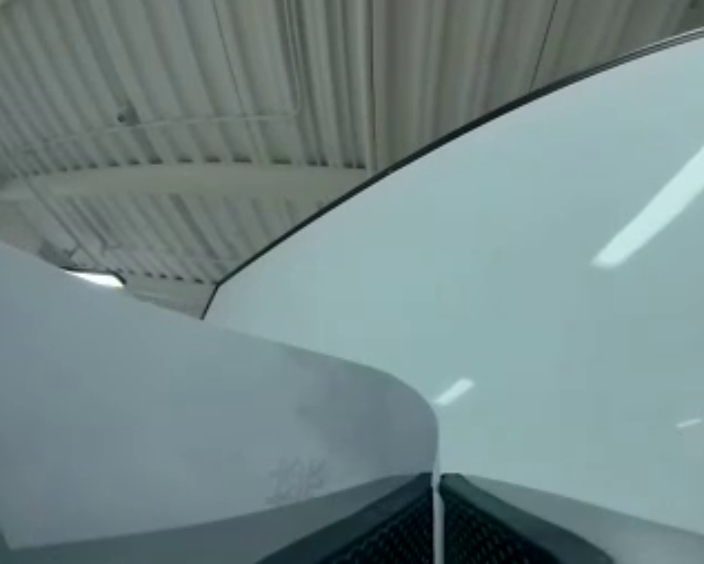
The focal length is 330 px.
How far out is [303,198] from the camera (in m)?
1.99

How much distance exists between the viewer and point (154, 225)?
267.6 centimetres

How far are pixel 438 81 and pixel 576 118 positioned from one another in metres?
1.35

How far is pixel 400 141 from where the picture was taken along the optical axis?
167.0cm

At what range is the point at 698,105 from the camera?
0.499 feet

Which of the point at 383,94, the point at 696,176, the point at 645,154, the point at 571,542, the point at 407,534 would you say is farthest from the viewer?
the point at 383,94

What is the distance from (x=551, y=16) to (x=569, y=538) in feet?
5.24

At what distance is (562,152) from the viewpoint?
23.4 cm

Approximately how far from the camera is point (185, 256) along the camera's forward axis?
2.97m

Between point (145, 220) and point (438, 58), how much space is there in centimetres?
247.7

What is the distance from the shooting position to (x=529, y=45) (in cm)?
110.0

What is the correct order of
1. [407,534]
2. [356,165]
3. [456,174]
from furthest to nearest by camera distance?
[356,165] > [456,174] > [407,534]

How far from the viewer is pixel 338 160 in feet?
6.08

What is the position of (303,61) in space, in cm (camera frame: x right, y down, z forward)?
(-25.7, -99.5, 142.7)

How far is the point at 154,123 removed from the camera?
187.0 centimetres

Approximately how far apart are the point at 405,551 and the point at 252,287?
24.10 inches

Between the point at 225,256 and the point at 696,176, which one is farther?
the point at 225,256

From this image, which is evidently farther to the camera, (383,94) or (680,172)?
(383,94)

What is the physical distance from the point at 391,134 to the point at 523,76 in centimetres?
68.8

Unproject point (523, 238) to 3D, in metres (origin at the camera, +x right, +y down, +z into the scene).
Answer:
(0.120, -0.033, 0.218)

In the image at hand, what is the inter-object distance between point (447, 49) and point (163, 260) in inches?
116.29

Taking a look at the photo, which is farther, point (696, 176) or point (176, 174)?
point (176, 174)

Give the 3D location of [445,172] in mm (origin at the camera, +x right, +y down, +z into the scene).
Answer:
(99, -123, 353)
